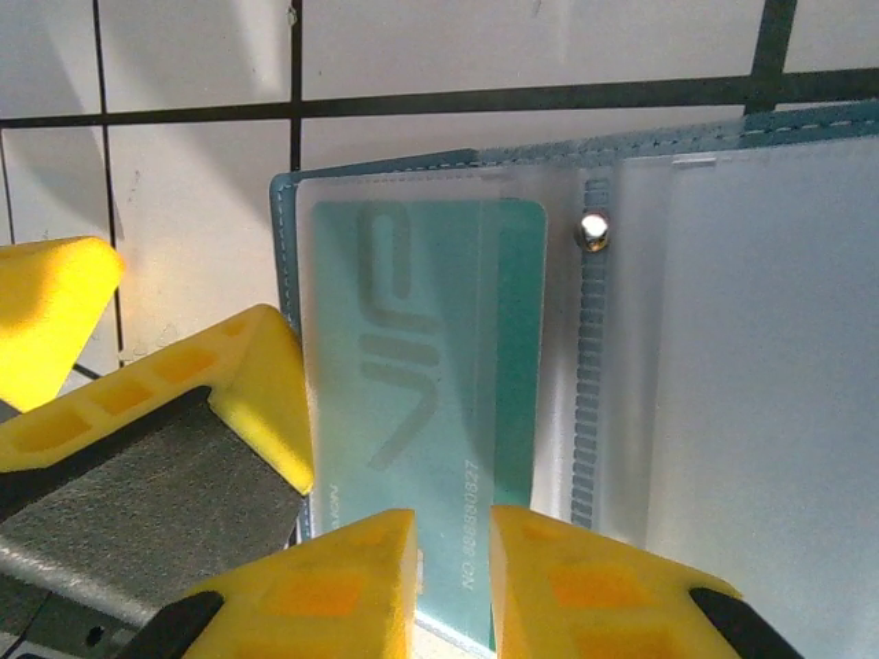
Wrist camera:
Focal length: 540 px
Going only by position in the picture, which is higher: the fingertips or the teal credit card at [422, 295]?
In the picture, the teal credit card at [422, 295] appears higher than the fingertips.
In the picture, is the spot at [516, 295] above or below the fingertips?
The spot at [516, 295] appears above the fingertips in the picture.
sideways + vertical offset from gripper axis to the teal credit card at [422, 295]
To center the teal credit card at [422, 295] on the tool axis, the gripper moves 0.5 cm left and 3.3 cm up.
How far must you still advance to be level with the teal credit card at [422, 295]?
Projected onto the approach axis, the distance from the fingertips to the teal credit card at [422, 295] comes to 2.7 cm.
